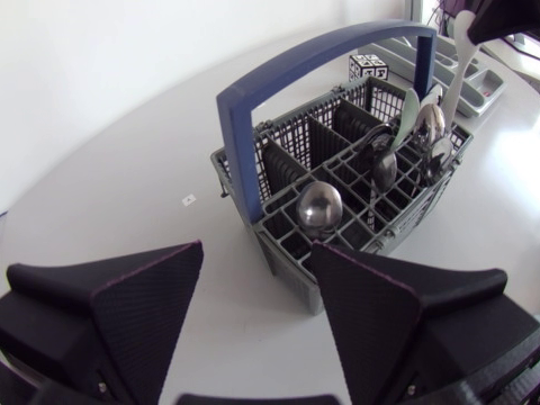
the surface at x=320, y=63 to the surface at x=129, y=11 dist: 57 centimeters
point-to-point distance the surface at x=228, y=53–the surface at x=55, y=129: 52 centimeters
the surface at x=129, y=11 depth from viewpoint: 39 centimeters
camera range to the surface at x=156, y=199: 36 centimeters
